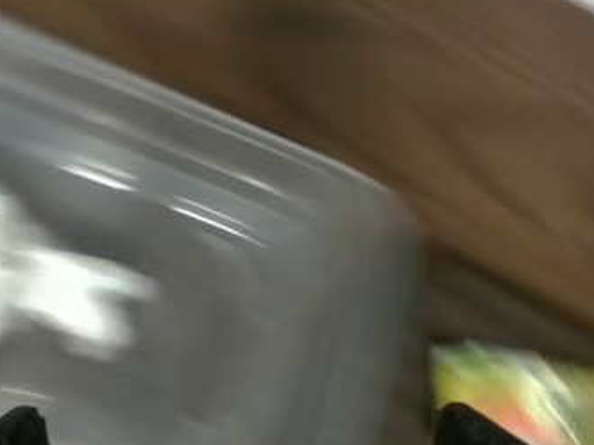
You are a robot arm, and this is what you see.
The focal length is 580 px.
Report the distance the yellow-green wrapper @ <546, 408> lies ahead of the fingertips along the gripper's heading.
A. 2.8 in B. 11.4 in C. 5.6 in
C. 5.6 in
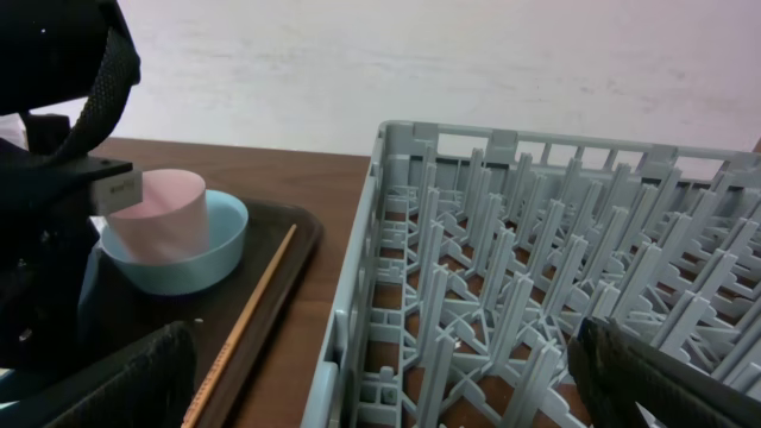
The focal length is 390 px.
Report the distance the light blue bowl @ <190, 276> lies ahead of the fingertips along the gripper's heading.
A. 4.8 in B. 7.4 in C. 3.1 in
B. 7.4 in
